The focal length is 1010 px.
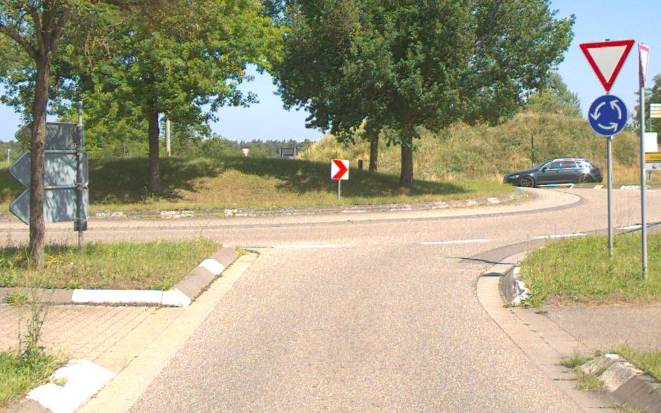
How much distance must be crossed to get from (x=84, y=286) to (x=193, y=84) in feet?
49.0

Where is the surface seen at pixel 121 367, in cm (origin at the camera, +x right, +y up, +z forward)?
(-163, -119, 793)

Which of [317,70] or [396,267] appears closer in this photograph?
[396,267]

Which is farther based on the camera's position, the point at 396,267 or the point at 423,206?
the point at 423,206

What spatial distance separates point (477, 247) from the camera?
714 inches

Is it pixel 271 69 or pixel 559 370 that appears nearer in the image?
pixel 559 370

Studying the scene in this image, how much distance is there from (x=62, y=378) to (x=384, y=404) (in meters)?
2.16

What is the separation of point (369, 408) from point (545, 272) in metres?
6.90

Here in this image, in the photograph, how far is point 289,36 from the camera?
30959 millimetres

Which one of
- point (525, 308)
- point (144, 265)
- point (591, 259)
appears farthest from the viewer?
point (591, 259)

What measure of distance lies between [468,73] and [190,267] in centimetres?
1679

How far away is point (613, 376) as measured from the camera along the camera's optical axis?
750 centimetres

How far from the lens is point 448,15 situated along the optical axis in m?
28.9

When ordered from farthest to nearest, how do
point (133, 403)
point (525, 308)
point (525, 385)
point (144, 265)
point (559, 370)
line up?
point (144, 265), point (525, 308), point (559, 370), point (525, 385), point (133, 403)

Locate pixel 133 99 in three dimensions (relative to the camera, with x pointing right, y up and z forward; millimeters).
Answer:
(-4867, 2500, 24914)

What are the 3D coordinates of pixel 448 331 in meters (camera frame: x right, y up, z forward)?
(1.15, -1.15, 9.83)

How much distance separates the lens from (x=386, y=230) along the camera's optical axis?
71.5 feet

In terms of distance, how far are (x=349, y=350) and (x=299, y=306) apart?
8.78 ft

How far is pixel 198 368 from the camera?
7946mm

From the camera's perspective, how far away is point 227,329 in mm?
9756

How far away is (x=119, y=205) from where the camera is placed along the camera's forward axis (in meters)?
25.2

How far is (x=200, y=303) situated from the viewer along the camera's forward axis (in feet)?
37.8

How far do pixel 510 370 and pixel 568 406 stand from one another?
1.22 metres
